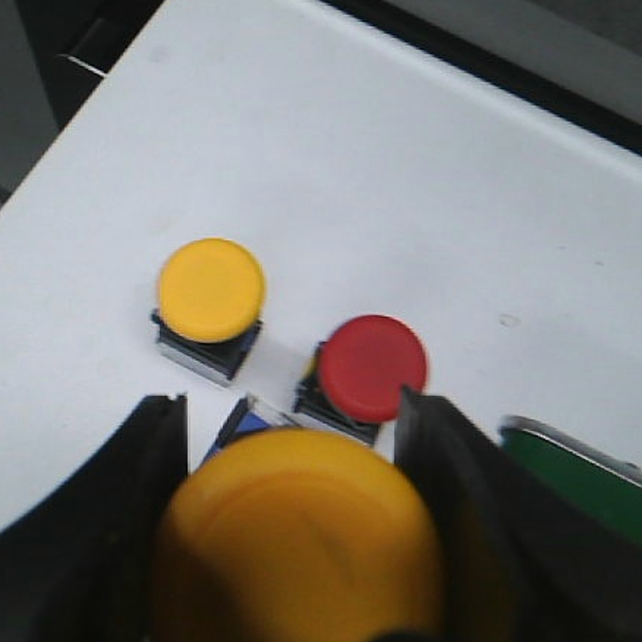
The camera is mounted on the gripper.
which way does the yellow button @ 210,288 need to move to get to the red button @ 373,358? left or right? right
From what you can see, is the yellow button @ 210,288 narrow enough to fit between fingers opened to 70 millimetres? Yes.
